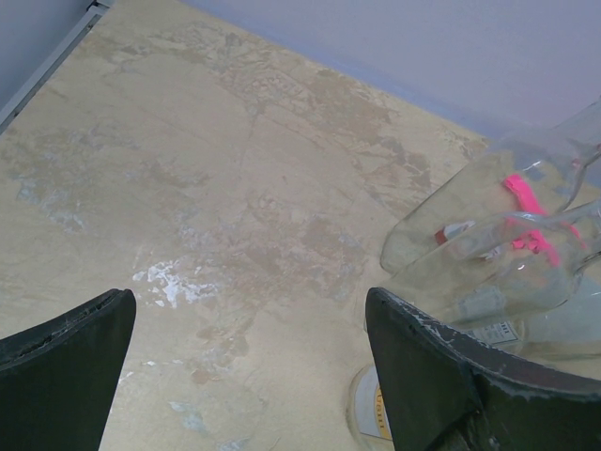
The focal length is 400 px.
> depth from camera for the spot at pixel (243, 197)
42.4 cm
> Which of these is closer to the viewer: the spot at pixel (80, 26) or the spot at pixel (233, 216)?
The spot at pixel (233, 216)
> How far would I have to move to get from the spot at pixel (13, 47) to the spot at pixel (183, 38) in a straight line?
18.8 cm
